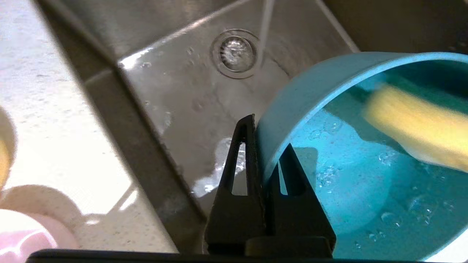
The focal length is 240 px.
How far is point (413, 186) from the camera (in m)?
0.140
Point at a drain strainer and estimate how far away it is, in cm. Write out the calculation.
Location: (233, 46)
Edge pixels: (211, 52), (256, 54)
Size in pixels = sqrt((256 - 211)**2 + (54 - 52)**2) = 45 px
Physical size ~ 9.2 cm
Distance from the camera = focal length * physical size / size in pixels = 240 * 9.2 / 45 = 49.1 cm
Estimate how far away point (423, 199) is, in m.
0.135
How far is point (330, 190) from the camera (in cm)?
15.8
